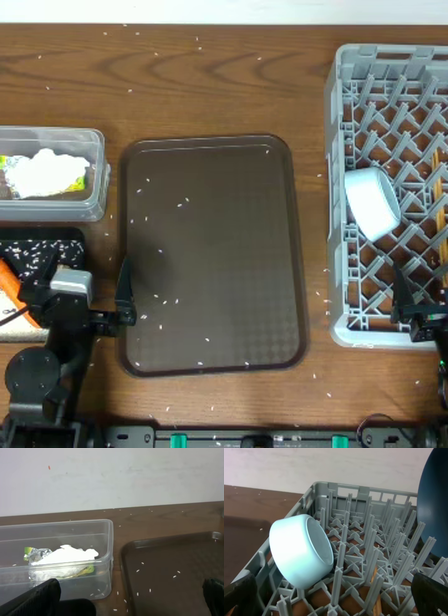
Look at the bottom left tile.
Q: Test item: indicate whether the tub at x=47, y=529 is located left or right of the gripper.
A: Hmm, left.
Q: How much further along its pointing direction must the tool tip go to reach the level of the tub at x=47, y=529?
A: 0.216 meters from the fingertips.
